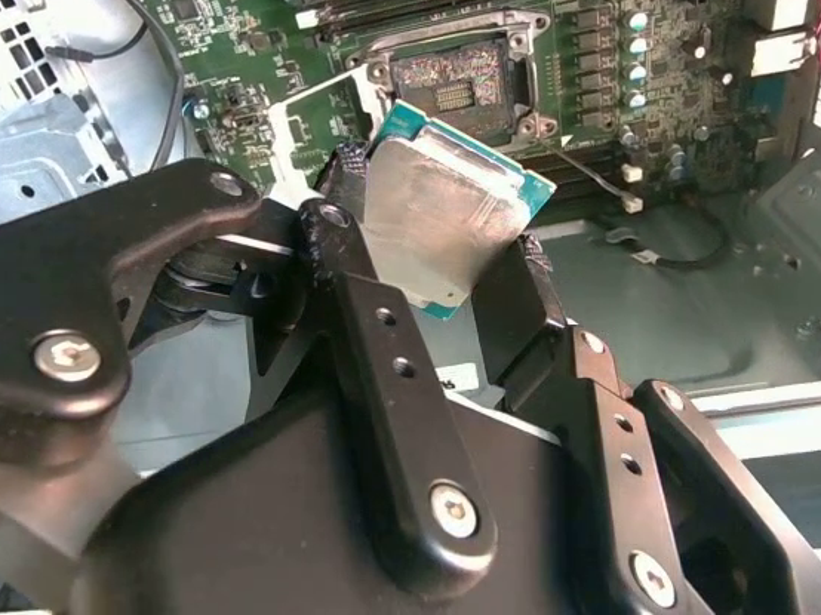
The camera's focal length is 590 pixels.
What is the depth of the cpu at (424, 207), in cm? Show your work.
Actual size: about 3.9 cm
Endpoints: (366, 173), (497, 251)
Size in the image = sqrt((497 - 366)^2 + (251 - 173)^2) = 152 px
Depth = focal length * actual size / size in the image = 590 * 3.9 / 152 = 15.1 cm
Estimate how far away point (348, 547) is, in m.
0.060
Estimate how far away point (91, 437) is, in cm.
6.0
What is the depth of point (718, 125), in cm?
31.6
